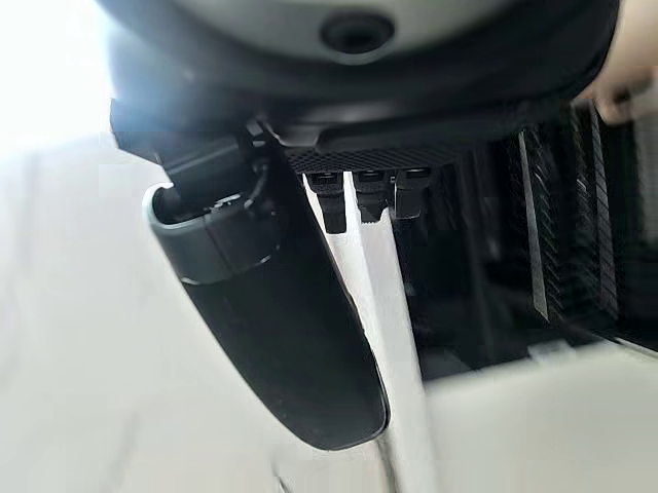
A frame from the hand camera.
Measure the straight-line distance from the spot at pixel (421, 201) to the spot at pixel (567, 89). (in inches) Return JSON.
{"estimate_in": 4.0}

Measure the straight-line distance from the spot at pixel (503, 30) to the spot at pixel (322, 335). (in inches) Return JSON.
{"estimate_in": 2.5}

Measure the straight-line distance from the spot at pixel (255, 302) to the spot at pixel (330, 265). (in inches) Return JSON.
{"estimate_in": 0.8}

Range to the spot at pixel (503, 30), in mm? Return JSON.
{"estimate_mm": 42}

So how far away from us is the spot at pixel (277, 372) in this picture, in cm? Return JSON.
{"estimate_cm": 7.4}

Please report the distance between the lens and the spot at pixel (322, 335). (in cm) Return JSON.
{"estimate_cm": 7.4}

